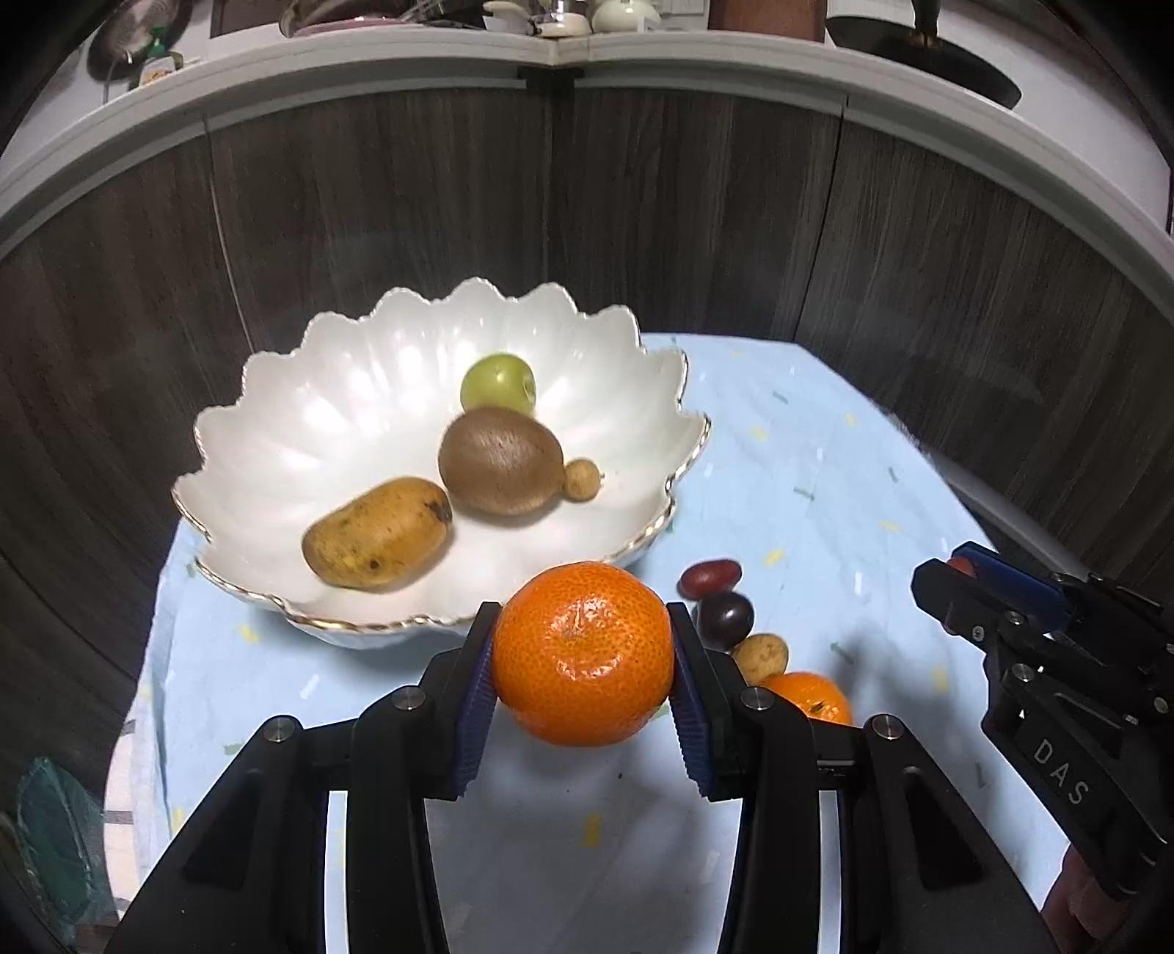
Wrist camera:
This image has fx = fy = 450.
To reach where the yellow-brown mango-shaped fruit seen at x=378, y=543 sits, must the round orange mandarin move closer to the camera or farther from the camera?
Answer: farther
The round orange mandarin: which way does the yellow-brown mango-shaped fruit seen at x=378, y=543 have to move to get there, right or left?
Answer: right
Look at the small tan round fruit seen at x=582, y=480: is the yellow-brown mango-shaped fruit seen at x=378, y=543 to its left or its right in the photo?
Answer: left
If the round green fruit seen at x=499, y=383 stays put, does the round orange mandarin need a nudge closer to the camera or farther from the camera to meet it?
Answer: farther
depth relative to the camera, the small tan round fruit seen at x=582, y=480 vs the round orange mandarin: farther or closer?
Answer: farther
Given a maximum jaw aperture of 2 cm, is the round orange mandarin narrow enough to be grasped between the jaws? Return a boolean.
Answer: False
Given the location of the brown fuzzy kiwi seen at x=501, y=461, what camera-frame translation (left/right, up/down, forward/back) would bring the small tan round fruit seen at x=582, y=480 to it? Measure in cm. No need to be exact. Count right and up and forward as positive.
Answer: -4, 1, -3
